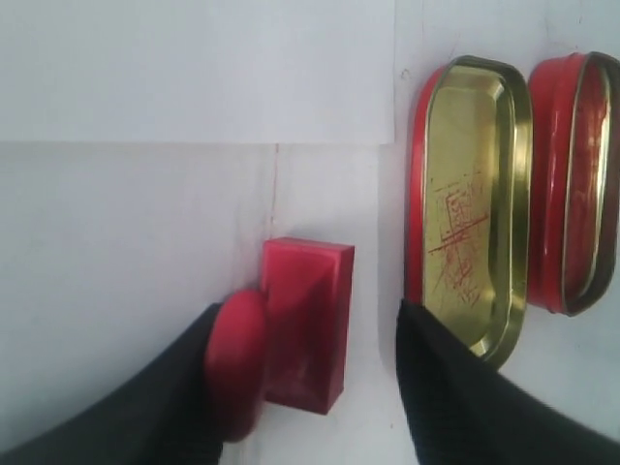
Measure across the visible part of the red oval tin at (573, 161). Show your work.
Real size ≈ 13.2 cm
Opposite edges: (573, 314), (574, 53)
Apparent size = √((574 - 573)² + (314 - 53)²) = 261 px
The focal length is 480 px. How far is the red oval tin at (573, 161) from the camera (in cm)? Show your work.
Depth = focal length · real size / apparent size = 480 · 13.2 / 261 = 24.3 cm
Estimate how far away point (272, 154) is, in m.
0.136
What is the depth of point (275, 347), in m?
0.120
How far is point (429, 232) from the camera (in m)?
0.190
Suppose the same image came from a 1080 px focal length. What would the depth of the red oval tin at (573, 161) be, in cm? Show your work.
Depth = focal length · real size / apparent size = 1080 · 13.2 / 261 = 54.6 cm
